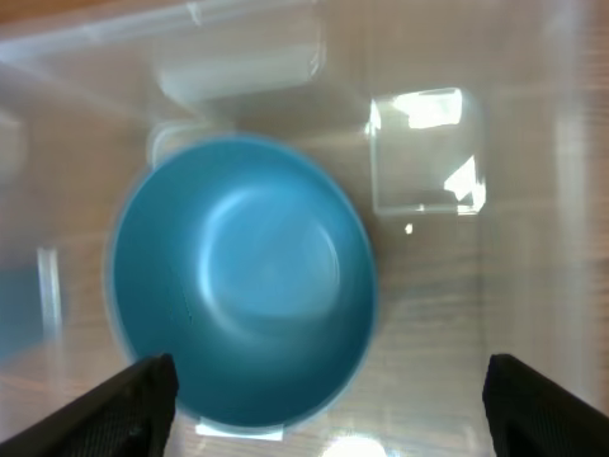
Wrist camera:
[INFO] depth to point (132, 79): 241 millimeters
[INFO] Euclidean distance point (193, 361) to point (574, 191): 259 millimeters
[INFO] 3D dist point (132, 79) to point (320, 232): 146 millimeters
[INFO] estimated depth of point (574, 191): 241 millimeters
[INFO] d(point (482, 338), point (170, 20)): 248 millimeters
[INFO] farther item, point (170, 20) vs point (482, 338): point (482, 338)
